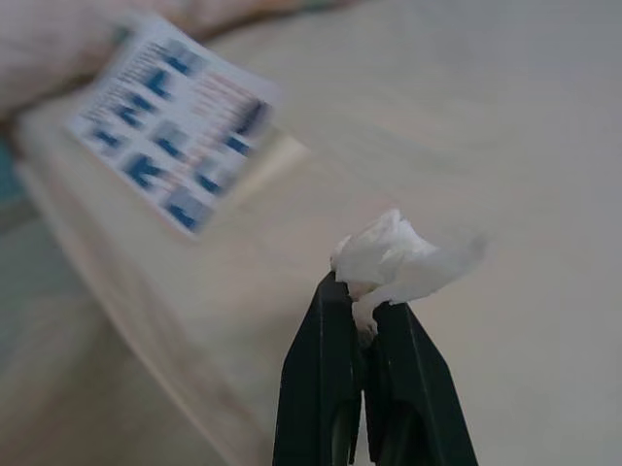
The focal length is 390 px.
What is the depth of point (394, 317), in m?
0.077
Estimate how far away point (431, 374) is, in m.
0.068
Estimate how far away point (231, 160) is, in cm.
34.5
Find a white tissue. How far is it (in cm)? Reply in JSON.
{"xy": [385, 262], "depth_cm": 8.4}
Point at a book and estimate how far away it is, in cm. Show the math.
Pixel: (173, 116)
Edges: (129, 183), (219, 57)
Span in the image = √((219 - 129)² + (183 - 57)²) = 155 px
Physical span ≈ 15.4 cm
Depth = focal length · physical span / span in the image = 390 · 15.4 / 155 = 38.7 cm
